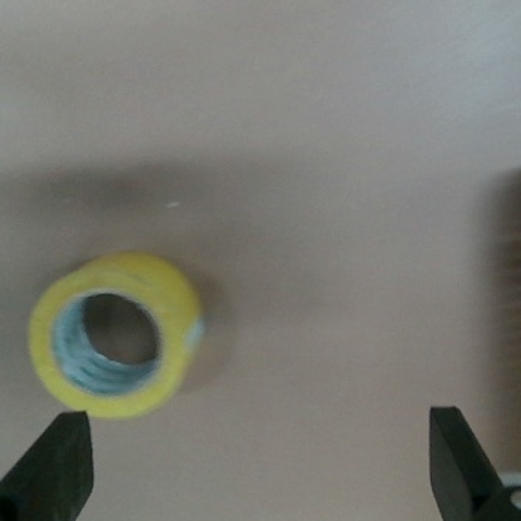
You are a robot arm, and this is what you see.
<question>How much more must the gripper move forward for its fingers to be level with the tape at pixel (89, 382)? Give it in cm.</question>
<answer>20.1 cm or so.</answer>
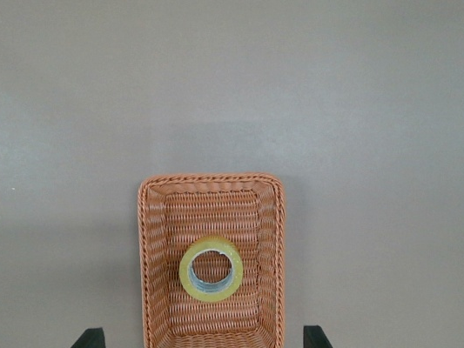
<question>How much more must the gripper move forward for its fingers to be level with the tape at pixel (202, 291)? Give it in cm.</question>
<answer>42.6 cm or so.</answer>
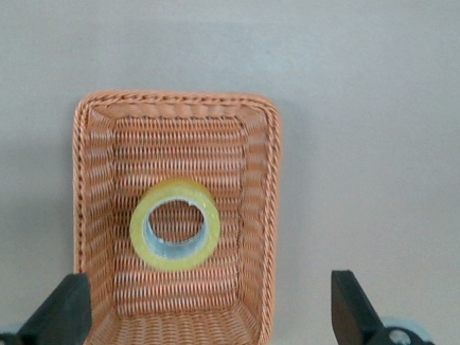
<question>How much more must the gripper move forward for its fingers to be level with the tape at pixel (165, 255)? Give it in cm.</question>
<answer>34.5 cm or so.</answer>
